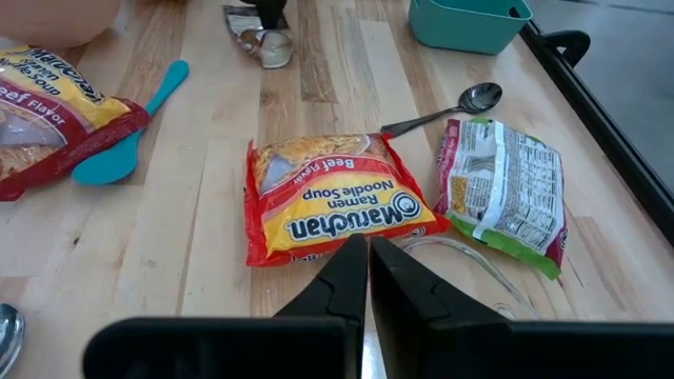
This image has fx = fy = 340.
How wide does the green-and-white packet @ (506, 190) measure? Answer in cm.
11.8 cm
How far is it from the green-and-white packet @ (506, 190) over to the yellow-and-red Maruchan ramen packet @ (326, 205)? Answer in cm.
14.9 cm
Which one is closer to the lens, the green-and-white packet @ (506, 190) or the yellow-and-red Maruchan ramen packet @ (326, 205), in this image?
The yellow-and-red Maruchan ramen packet
